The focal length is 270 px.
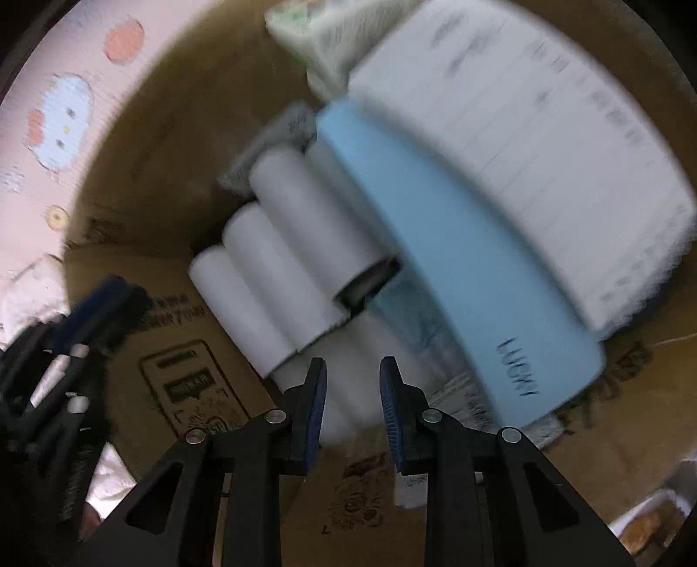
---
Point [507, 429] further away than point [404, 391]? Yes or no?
no
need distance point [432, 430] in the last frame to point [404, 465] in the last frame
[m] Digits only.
0.013
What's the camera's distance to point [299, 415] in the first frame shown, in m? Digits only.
0.077
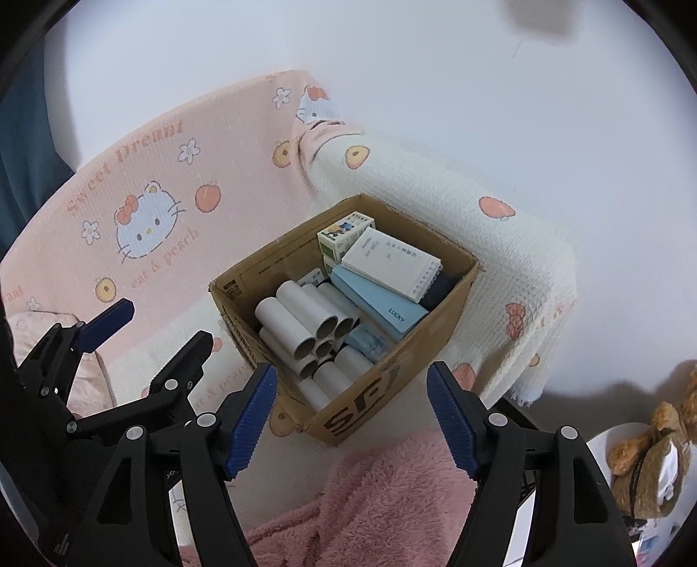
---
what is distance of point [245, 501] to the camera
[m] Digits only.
0.311
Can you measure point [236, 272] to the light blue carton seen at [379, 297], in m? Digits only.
0.218
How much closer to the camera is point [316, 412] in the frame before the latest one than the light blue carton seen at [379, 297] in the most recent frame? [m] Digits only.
0.277
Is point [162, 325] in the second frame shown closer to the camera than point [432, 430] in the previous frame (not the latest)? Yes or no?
no
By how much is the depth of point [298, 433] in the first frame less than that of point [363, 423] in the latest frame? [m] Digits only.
0.298
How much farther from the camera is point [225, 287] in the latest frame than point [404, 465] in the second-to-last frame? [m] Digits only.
0.325
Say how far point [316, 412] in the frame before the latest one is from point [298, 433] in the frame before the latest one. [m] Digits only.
0.015
